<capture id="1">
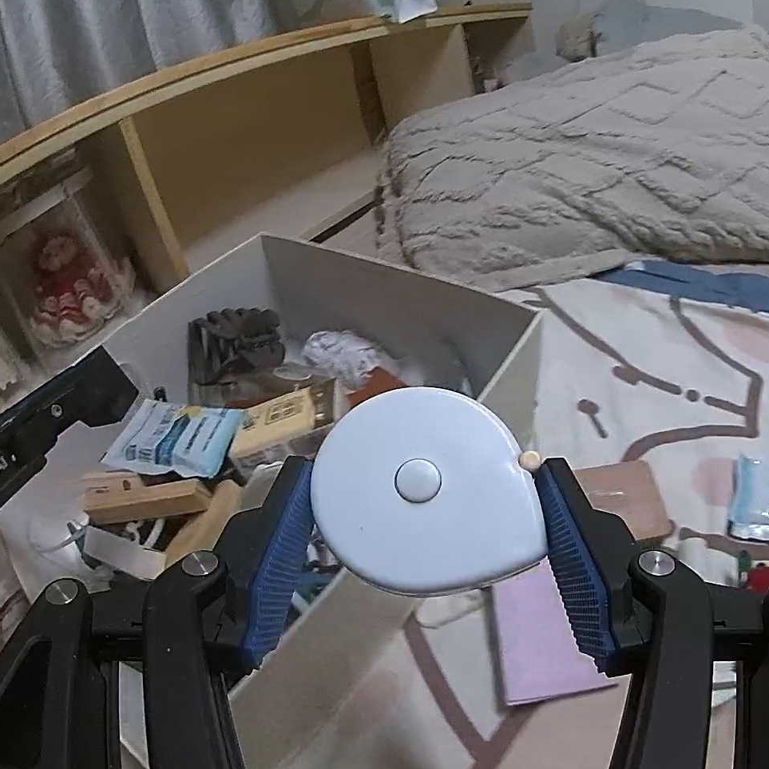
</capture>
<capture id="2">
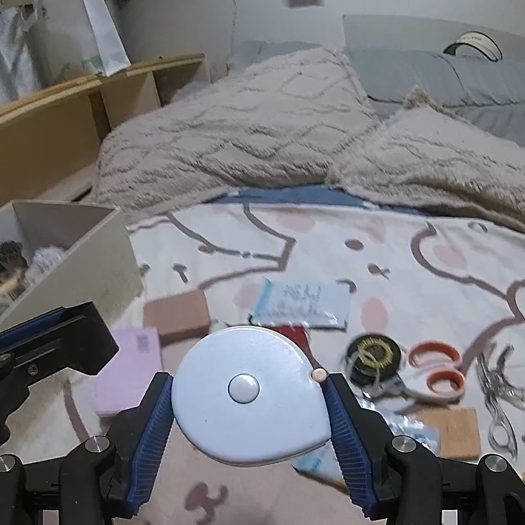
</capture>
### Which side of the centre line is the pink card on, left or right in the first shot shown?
Right.

